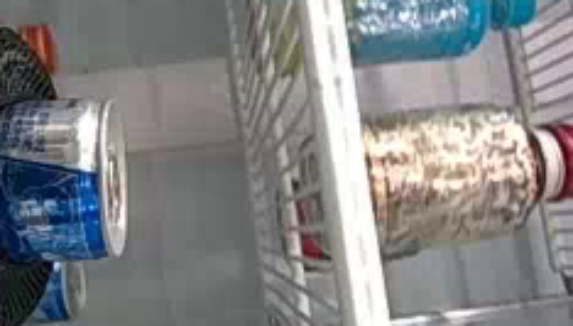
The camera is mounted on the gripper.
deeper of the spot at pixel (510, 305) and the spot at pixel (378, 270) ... the spot at pixel (510, 305)
